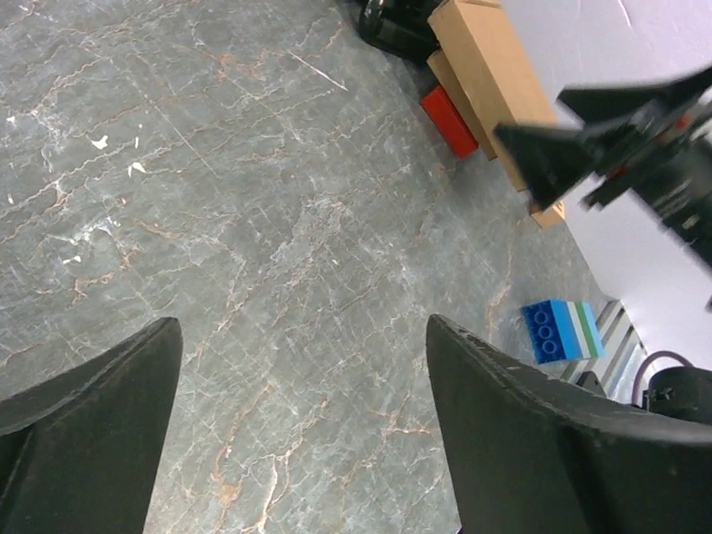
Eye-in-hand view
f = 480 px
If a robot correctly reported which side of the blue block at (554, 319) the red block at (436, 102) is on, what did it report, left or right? left
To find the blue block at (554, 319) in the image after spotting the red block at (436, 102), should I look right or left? right
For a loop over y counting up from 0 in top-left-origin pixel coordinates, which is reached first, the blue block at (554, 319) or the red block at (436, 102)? the red block
